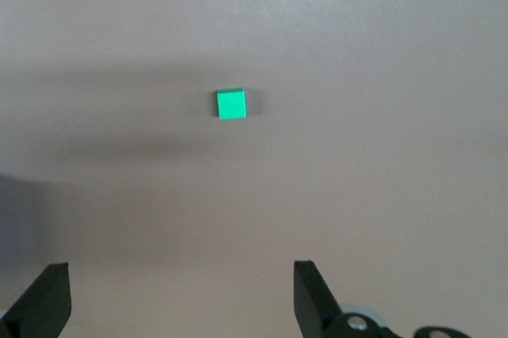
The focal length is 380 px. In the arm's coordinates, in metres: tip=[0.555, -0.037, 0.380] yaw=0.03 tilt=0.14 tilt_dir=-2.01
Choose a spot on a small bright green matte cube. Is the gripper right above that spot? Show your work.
Small bright green matte cube: pixel (231, 99)
Going straight down, the gripper lands at: (214, 106)
Gap right in the image ≈ 0.023 m
Gap up in the image ≈ 0.014 m
Image right, in the arm's axes = (cos(yaw), sin(yaw)) = (cos(0.03), sin(0.03)) = (1.000, 0.030)
Image up, in the arm's axes = (-sin(yaw), cos(yaw)) = (-0.030, 1.000)
Move = gap right × image right + gap up × image up = 0.023 × (1.000, 0.030) + 0.014 × (-0.030, 1.000) = (0.023, 0.015) m
New position = tip + move = (0.555, -0.037) + (0.023, 0.015) = (0.578, -0.022) m
Length of the move = √(0.023² + 0.015²) = 0.027 m
Lined up (within 0.02 m)? 0.027 ≥ 0.02, so no
